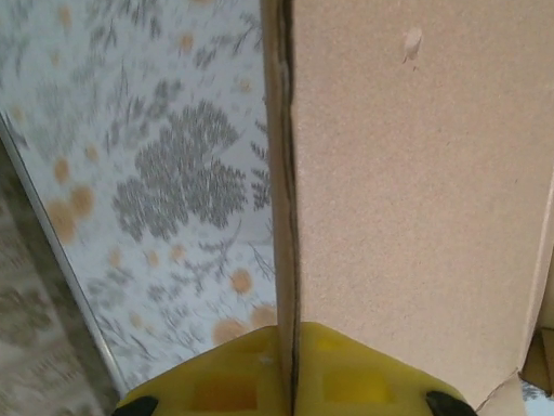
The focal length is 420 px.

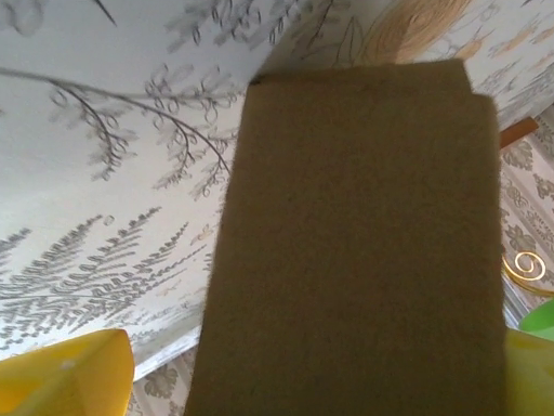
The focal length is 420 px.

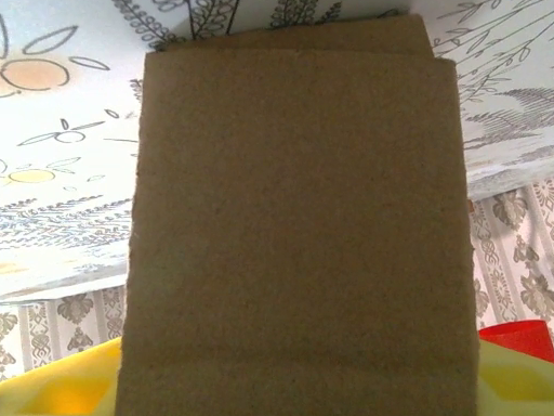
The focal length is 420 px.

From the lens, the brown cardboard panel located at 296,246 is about 64 mm away.
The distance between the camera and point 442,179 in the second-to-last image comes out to 74 mm.
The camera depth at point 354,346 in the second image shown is 70 mm.
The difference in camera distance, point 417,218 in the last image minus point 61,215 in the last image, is -110 mm.
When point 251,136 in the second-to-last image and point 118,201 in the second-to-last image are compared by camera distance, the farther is point 118,201 in the second-to-last image.
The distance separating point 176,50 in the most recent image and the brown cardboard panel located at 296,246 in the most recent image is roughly 37 mm.
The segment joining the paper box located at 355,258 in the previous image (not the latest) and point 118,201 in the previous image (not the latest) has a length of 67 mm.
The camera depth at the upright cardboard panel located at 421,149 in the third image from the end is 136 mm.
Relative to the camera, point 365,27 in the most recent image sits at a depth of 72 mm.
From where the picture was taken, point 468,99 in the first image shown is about 148 mm away.
